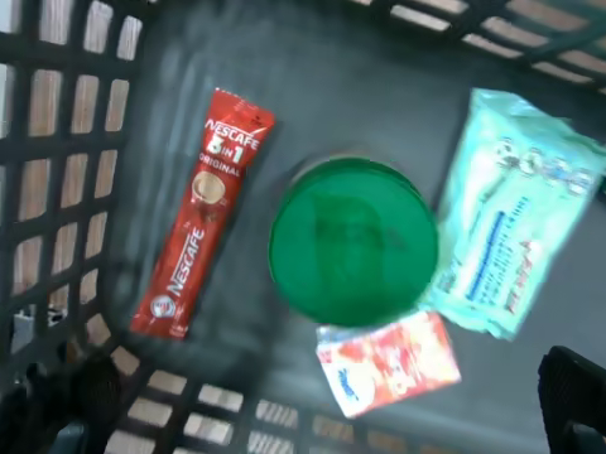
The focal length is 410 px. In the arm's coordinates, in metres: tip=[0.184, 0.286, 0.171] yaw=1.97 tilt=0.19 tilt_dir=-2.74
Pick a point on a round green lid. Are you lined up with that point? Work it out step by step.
Round green lid: at (354, 240)
Where the gripper would land: (328, 261)
Gap right in the image ≈ 0.010 m
Gap up in the image ≈ 0.009 m
Image right, in the arm's axes = (cos(yaw), sin(yaw)) = (cos(1.97), sin(1.97)) = (-0.389, 0.921)
Image up, in the arm's axes = (-sin(yaw), cos(yaw)) = (-0.921, -0.389)
Move = gap right × image right + gap up × image up = 0.010 × (-0.389, 0.921) + 0.009 × (-0.921, -0.389) = (-0.012, 0.006) m
Goal = tip + move = (0.184, 0.286) + (-0.012, 0.006) = (0.172, 0.292) m
Distance to move = √((-0.012)² + 0.006²) = 0.013 m
Lined up (within 0.02 m)? 0.013 < 0.02, so yes
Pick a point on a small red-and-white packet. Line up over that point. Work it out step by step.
Small red-and-white packet: at (386, 363)
Where the gripper would land: (328, 261)
Gap right in the image ≈ 0.037 m
Gap up in the image ≈ -0.089 m
Image right, in the arm's axes = (cos(yaw), sin(yaw)) = (cos(1.97), sin(1.97)) = (-0.389, 0.921)
Image up, in the arm's axes = (-sin(yaw), cos(yaw)) = (-0.921, -0.389)
Move = gap right × image right + gap up × image up = 0.037 × (-0.389, 0.921) + (-0.089) × (-0.921, -0.389) = (0.068, 0.069) m
Goal = tip + move = (0.184, 0.286) + (0.068, 0.069) = (0.252, 0.355) m
Distance to move = √(0.068² + 0.069²) = 0.097 m
Lined up to begin with (within 0.02 m)? 0.097 ≥ 0.02, so no
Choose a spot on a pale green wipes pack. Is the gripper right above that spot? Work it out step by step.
Pale green wipes pack: at (510, 226)
Where the gripper would land: (328, 261)
Gap right in the image ≈ 0.102 m
Gap up in the image ≈ -0.001 m
Image right, in the arm's axes = (cos(yaw), sin(yaw)) = (cos(1.97), sin(1.97)) = (-0.389, 0.921)
Image up, in the arm's axes = (-sin(yaw), cos(yaw)) = (-0.921, -0.389)
Move = gap right × image right + gap up × image up = 0.102 × (-0.389, 0.921) + (-0.001) × (-0.921, -0.389) = (-0.039, 0.094) m
Goal = tip + move = (0.184, 0.286) + (-0.039, 0.094) = (0.145, 0.380) m
Distance to move = √((-0.039)² + 0.094²) = 0.102 m
Lined up (within 0.02 m)? 0.102 ≥ 0.02, so no
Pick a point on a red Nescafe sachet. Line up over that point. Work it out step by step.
Red Nescafe sachet: at (201, 207)
Where the gripper would land: (328, 261)
Gap right in the image ≈ -0.074 m
Gap up in the image ≈ 0.005 m
Image right, in the arm's axes = (cos(yaw), sin(yaw)) = (cos(1.97), sin(1.97)) = (-0.389, 0.921)
Image up, in the arm's axes = (-sin(yaw), cos(yaw)) = (-0.921, -0.389)
Move = gap right × image right + gap up × image up = -0.074 × (-0.389, 0.921) + 0.005 × (-0.921, -0.389) = (0.024, -0.070) m
Goal = tip + move = (0.184, 0.286) + (0.024, -0.070) = (0.208, 0.216) m
Distance to move = √(0.024² + (-0.070)²) = 0.074 m
Lined up to begin with (within 0.02 m)? 0.074 ≥ 0.02, so no
